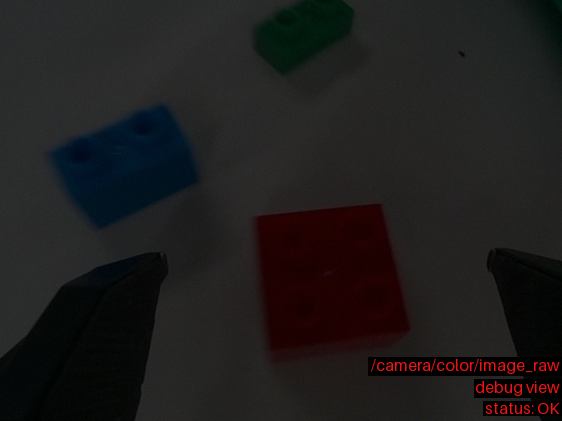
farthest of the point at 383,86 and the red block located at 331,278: The point at 383,86.
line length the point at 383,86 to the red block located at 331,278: 3.4 inches.
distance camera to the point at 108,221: 5.6 inches.
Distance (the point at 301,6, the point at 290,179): 2.5 inches.
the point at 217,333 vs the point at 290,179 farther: The point at 290,179.
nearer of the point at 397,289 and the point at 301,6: The point at 397,289.
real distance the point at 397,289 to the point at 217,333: 1.9 inches.
